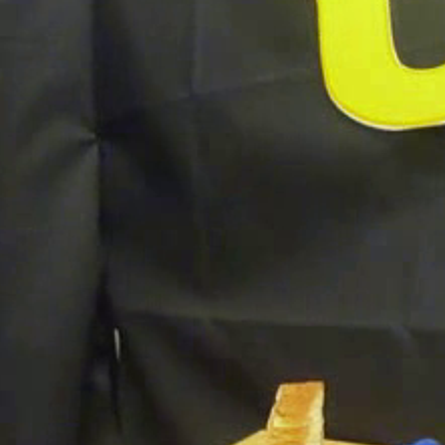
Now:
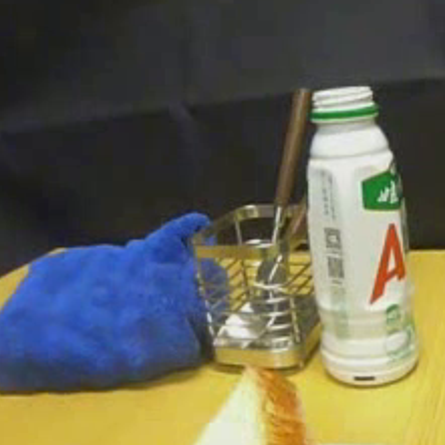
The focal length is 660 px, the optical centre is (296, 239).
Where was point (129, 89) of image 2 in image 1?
[353, 296]
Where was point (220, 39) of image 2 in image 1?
out of view
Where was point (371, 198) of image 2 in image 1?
out of view
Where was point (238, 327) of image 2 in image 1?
out of view
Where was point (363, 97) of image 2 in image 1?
out of view
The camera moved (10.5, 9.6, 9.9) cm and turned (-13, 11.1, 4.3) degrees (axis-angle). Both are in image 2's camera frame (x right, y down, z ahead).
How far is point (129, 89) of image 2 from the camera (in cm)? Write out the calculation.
In image 1: (353, 296)
Lens distortion: too large to triangulate
Depth: about 75.5 cm
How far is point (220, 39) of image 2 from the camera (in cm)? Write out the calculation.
In image 1: out of view, so can't triangulate
Depth: about 68.3 cm
